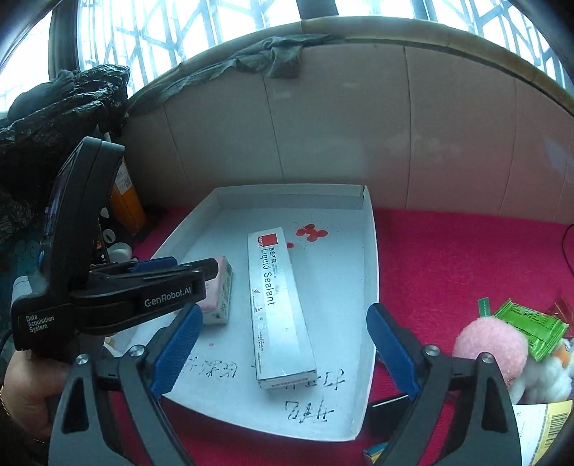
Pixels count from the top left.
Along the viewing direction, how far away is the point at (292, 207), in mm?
The point at (292, 207) sits about 348 mm away.
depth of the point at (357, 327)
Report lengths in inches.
Approximately 7.2 in.
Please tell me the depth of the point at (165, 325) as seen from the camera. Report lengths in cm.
I'd say 21.2 cm.
